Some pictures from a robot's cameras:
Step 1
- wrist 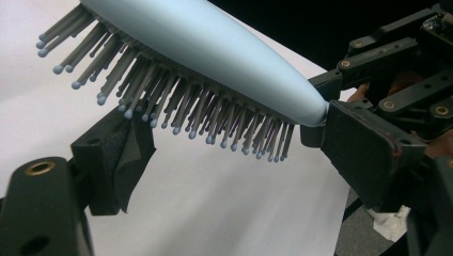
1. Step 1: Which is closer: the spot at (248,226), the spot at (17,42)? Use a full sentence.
Of the spot at (248,226) and the spot at (17,42), nearest the camera position is the spot at (248,226).
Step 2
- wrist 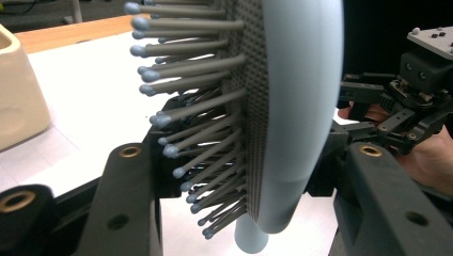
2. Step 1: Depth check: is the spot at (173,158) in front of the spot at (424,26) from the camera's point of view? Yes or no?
no
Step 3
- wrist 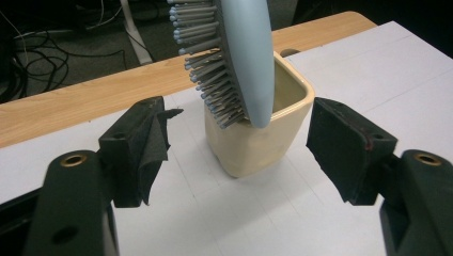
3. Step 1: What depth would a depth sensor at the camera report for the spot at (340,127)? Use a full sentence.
Seen from the camera, the spot at (340,127) lies at a depth of 3.5 inches.
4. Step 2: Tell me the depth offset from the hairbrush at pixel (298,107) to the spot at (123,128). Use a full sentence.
The extra depth of the spot at (123,128) over the hairbrush at pixel (298,107) is 9.9 inches.
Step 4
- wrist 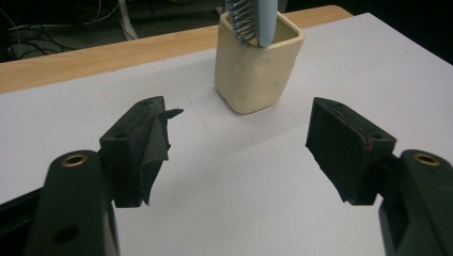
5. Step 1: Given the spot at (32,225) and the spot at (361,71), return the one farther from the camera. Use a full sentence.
Of the spot at (32,225) and the spot at (361,71), the more remote from the camera is the spot at (361,71).
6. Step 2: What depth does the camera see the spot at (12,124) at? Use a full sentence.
Looking through the camera, the spot at (12,124) is about 9.0 inches away.
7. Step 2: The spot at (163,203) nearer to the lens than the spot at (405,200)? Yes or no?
no
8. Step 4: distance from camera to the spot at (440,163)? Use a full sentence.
Relative to the camera, the spot at (440,163) sits at a depth of 2.7 inches.
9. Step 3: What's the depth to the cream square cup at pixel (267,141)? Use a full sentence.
The distance between the lens and the cream square cup at pixel (267,141) is 8.0 inches.
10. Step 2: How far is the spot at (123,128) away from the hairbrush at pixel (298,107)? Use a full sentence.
The distance of the spot at (123,128) from the hairbrush at pixel (298,107) is about 11.6 inches.
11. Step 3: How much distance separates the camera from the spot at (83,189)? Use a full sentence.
The spot at (83,189) appears at a camera distance of 2.4 inches.
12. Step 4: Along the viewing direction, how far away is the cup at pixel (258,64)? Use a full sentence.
The distance from the camera to the cup at pixel (258,64) is 9.7 inches.
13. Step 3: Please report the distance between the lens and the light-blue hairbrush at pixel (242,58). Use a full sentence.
The picture puts the light-blue hairbrush at pixel (242,58) at a depth of 4.1 inches.
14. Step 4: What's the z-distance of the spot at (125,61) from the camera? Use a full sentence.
Seen from the camera, the spot at (125,61) lies at a depth of 15.3 inches.
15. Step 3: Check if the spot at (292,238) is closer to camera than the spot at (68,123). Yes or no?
yes
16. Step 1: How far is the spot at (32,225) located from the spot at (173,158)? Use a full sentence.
The segment joining the spot at (32,225) and the spot at (173,158) has a length of 6.2 inches.
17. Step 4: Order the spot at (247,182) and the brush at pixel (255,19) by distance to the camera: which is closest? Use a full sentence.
Of the spot at (247,182) and the brush at pixel (255,19), the lower depth value goes to the brush at pixel (255,19).
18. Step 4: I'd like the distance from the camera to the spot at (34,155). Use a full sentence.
From where the picture was taken, the spot at (34,155) is about 9.8 inches away.
